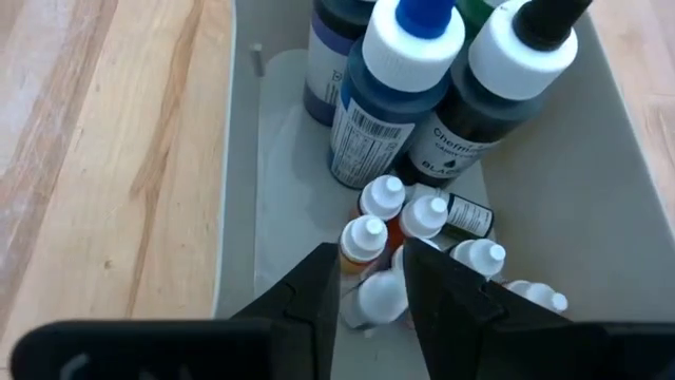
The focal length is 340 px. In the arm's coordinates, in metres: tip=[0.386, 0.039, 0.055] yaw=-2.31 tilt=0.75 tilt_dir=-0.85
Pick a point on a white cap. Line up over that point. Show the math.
White cap: at (383, 195)
Where the gripper would land: (365, 257)
Gap right in the image ≈ 0.007 m
Gap up in the image ≈ 0.024 m
Image right, in the arm's axes = (cos(yaw), sin(yaw)) = (cos(-2.31), sin(-2.31)) = (-0.674, -0.739)
Image up, in the arm's axes = (-sin(yaw), cos(yaw)) = (0.739, -0.674)
Move = gap right · image right + gap up · image up = 0.007 · (-0.674, -0.739) + 0.024 · (0.739, -0.674) = (0.013, -0.021) m
Goal = tip + move = (0.386, 0.039) + (0.013, -0.021) = (0.399, 0.018) m
Length of the move = √(0.013² + (-0.021)²) = 0.025 m
Lined up before the move (within 0.02 m)? 0.025 ≥ 0.02, so no
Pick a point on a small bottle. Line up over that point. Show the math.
Small bottle: at (397, 80)
Where the gripper would land: (365, 257)
Gap right in the image ≈ 0.004 m
Gap up in the image ≈ 0.047 m
Image right, in the arm's axes = (cos(yaw), sin(yaw)) = (cos(-2.31), sin(-2.31)) = (-0.674, -0.739)
Image up, in the arm's axes = (-sin(yaw), cos(yaw)) = (0.739, -0.674)
Move = gap right · image right + gap up · image up = 0.004 · (-0.674, -0.739) + 0.047 · (0.739, -0.674) = (0.032, -0.035) m
Goal = tip + move = (0.386, 0.039) + (0.032, -0.035) = (0.418, 0.004) m
Length of the move = √(0.032² + (-0.035)²) = 0.047 m
Lined up before the move (within 0.02 m)? 0.047 ≥ 0.02, so no
